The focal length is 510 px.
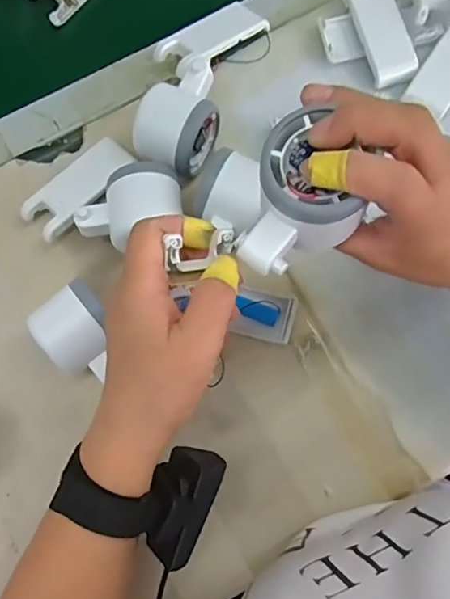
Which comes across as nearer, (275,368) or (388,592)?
(388,592)

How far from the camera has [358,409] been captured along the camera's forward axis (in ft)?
1.349

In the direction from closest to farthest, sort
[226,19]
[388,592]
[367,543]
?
[388,592] < [367,543] < [226,19]

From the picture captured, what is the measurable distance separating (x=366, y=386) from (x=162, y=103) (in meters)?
0.278

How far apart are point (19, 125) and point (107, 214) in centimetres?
13.6

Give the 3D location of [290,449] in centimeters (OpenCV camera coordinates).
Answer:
(5.3, 12.2, 40.1)

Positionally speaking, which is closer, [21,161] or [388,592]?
[388,592]

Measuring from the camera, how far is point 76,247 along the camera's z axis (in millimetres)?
438

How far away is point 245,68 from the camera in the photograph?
1.588 feet

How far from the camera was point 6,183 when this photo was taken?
1.455 ft

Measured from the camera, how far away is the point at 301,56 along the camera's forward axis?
48.2 cm

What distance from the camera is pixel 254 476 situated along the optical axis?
1.297 feet

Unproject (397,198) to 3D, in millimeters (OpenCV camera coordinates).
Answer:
(78, -44, 249)

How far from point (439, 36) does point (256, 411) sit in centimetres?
35.9

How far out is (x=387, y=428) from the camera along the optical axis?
16.04 inches

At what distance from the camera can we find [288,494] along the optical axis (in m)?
0.392

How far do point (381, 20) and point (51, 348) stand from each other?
39.4 centimetres

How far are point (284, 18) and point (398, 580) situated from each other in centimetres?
48.2

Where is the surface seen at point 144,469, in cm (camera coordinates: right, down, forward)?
(-4.3, 9.0, 25.9)

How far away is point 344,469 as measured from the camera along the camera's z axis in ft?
1.293

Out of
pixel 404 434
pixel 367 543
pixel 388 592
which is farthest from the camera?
pixel 404 434

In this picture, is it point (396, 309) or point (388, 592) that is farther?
point (396, 309)

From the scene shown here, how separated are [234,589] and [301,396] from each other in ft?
0.525
